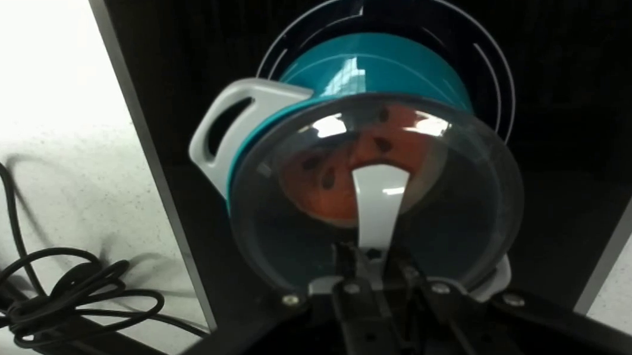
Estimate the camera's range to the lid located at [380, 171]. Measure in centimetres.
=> Approximately 15.2cm.
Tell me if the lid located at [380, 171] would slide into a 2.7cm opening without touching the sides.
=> no
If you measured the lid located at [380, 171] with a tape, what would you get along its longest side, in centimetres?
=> About 10.8cm.
